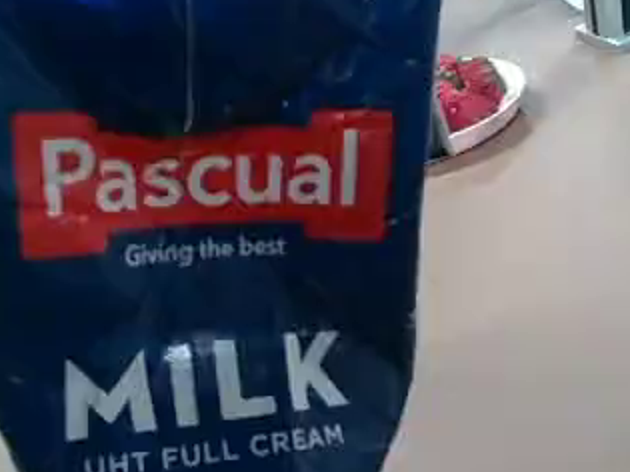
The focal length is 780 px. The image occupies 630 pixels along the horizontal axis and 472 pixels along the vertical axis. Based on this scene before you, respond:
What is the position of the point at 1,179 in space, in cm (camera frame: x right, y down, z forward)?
(-3.6, -0.7, 8.8)

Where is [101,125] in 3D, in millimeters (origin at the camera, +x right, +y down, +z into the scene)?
(-25, -13, 90)

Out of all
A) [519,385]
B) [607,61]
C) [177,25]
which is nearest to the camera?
[177,25]

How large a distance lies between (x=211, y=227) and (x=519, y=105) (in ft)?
1.946

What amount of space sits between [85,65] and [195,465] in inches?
2.04

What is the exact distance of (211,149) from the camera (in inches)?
3.71

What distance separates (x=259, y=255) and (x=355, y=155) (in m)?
0.017

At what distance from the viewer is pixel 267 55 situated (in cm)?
9.2

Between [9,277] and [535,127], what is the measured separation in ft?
1.857

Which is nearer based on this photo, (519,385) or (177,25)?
(177,25)

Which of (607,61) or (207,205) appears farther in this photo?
(607,61)

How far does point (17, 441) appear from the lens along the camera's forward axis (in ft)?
0.305

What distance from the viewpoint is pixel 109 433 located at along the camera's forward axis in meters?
0.096

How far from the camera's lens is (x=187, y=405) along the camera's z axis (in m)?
0.098

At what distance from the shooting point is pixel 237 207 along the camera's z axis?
0.317ft

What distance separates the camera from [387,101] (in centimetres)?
9.6

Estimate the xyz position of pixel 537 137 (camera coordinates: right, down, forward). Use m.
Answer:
(0.162, -0.072, 0.594)

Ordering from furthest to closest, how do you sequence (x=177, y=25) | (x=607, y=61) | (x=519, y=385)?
(x=607, y=61), (x=519, y=385), (x=177, y=25)

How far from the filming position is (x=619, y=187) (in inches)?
19.77

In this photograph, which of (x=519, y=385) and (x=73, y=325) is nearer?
(x=73, y=325)

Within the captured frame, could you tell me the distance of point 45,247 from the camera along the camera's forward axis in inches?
3.57

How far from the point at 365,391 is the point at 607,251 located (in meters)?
0.378
